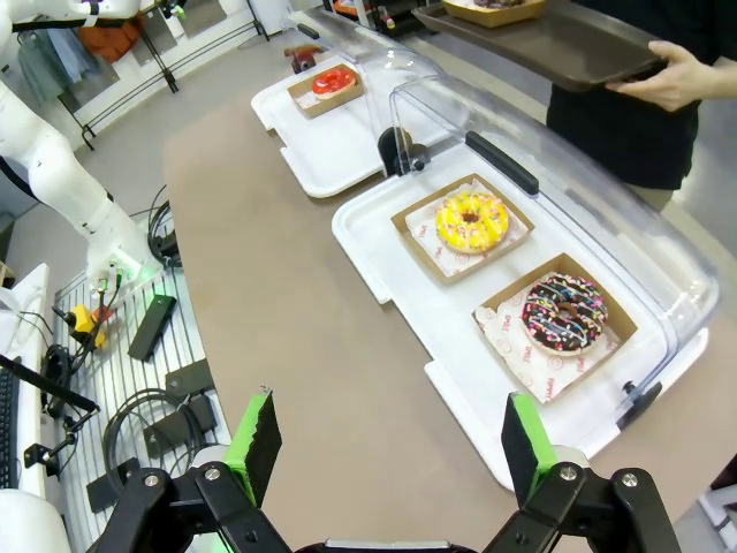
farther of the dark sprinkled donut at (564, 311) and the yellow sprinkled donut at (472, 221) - the yellow sprinkled donut
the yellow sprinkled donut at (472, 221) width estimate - 9.2 cm
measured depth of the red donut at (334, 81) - 80.6 cm
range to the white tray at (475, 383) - 43.7 cm
